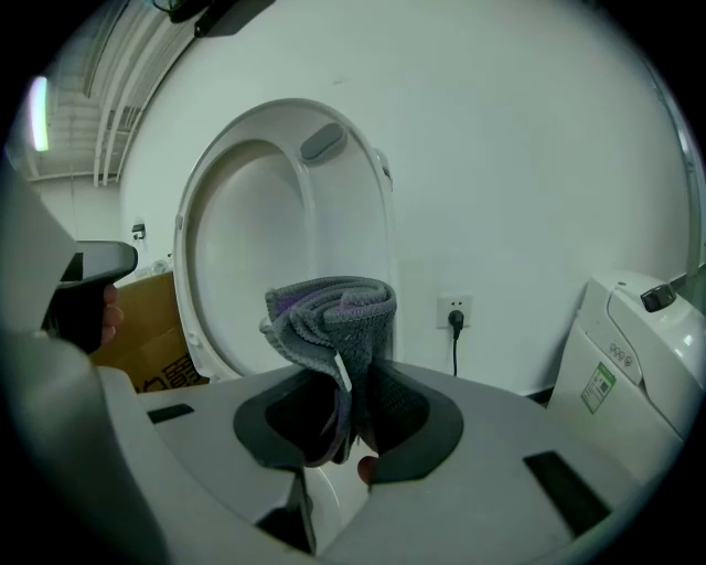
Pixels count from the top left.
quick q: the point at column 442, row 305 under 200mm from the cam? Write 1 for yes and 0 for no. 0
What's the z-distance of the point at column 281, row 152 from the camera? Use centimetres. It's about 13.1cm away.
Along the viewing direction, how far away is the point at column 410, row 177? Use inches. The point at column 410, row 177 sits about 12.0in away.
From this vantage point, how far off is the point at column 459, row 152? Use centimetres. Close to 26.4cm.
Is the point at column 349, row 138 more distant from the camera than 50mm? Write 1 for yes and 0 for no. 1
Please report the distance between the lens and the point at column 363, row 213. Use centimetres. Looks like 11.5cm.
